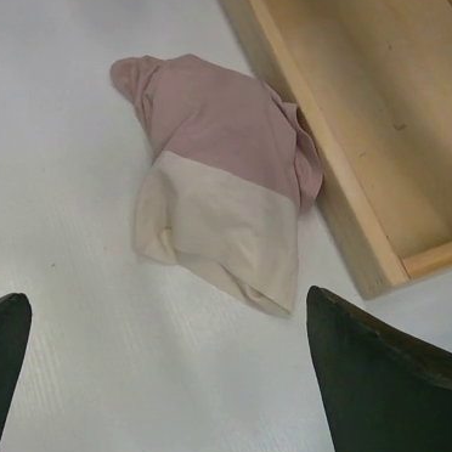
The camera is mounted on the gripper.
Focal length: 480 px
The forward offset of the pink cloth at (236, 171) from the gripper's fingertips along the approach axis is 19.9 centimetres.
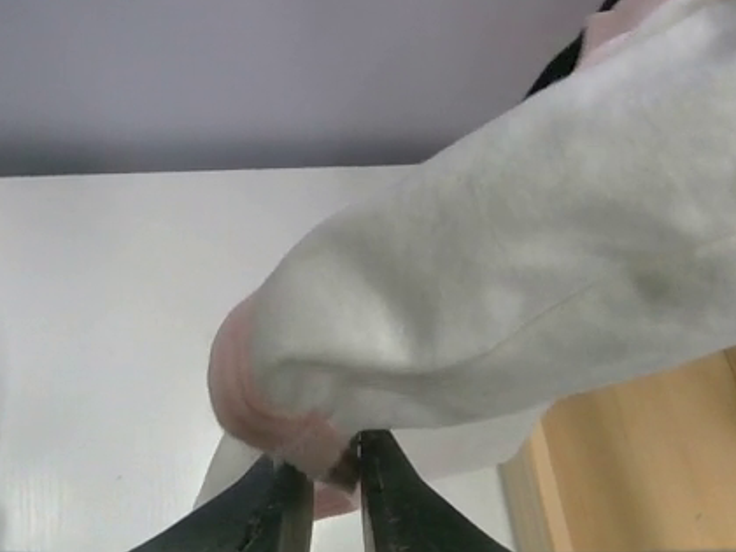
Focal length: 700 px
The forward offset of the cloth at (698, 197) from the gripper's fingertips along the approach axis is 0.7 centimetres.
